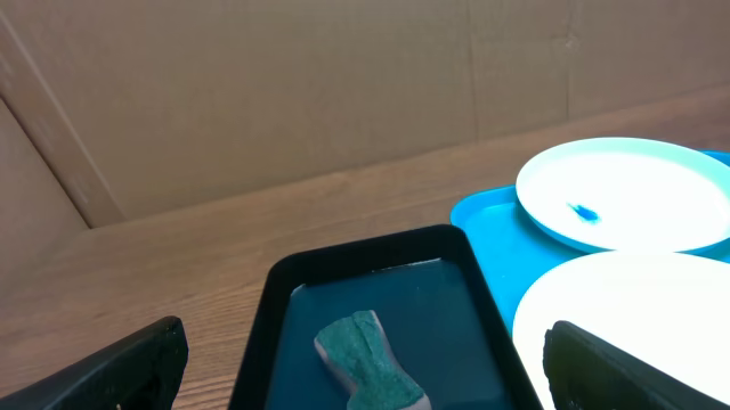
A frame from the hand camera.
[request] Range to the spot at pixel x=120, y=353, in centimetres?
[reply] 7.1 centimetres
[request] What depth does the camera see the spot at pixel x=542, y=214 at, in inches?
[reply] 14.4 inches
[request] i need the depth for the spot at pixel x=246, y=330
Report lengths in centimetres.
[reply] 34.9 centimetres
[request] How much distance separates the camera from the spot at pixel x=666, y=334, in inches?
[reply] 9.6 inches
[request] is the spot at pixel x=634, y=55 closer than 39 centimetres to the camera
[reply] No
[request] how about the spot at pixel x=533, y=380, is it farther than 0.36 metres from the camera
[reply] No
